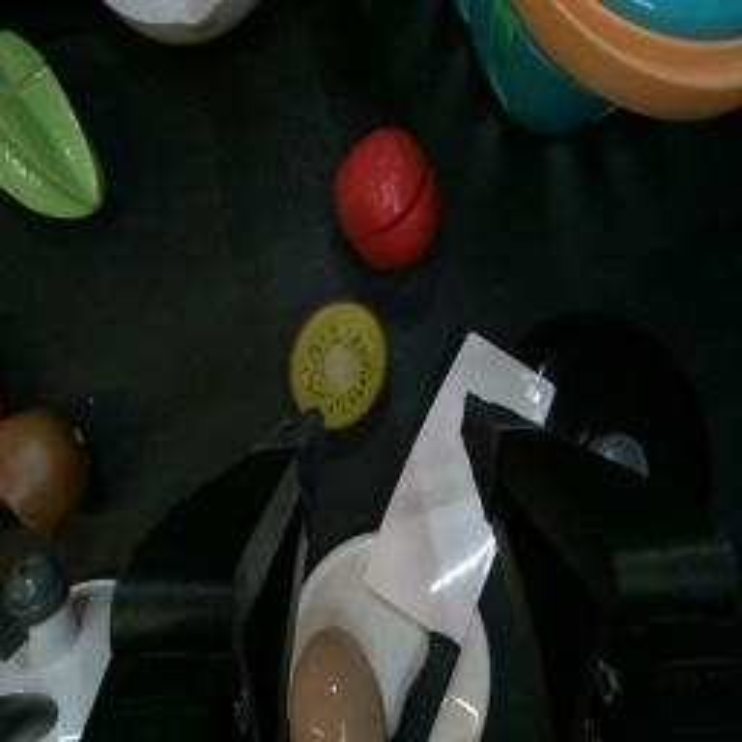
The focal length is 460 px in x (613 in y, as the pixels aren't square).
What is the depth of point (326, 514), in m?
0.267
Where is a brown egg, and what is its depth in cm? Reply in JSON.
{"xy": [337, 697], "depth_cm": 21.3}
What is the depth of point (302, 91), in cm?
28.8
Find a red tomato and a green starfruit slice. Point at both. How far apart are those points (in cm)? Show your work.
Red tomato: at (386, 192), depth ~ 24.0 cm
Green starfruit slice: at (53, 131), depth ~ 25.3 cm
Gap across the image ~ 18.9 cm
Depth gap = 25.3 - 24.0 = 1.3 cm
Total distance = sqrt(gap across the image**2 + depth gap**2) = sqrt(18.9**2 + 1.3**2) = 18.9 cm
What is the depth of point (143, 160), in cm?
28.8
